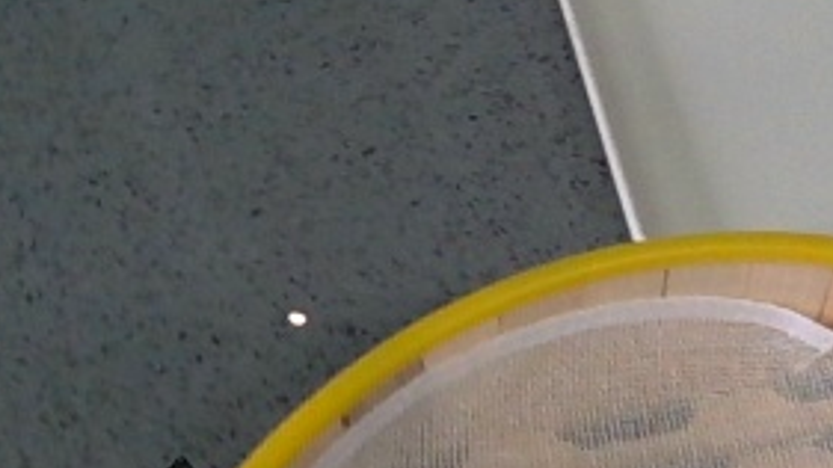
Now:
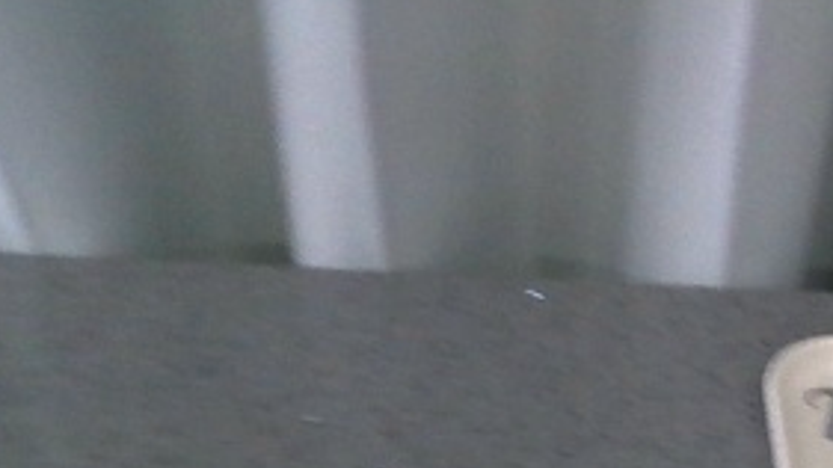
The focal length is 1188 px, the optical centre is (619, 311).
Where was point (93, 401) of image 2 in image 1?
out of view
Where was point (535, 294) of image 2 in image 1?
out of view
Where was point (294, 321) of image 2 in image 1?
out of view
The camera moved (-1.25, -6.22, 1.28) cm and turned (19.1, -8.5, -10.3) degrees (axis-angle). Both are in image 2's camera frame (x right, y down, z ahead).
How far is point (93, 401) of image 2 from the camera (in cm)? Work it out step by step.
In image 1: out of view, so can't triangulate
Depth ~ 42.6 cm
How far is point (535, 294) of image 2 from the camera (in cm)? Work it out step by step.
In image 1: out of view, so can't triangulate
Depth ~ 50.4 cm
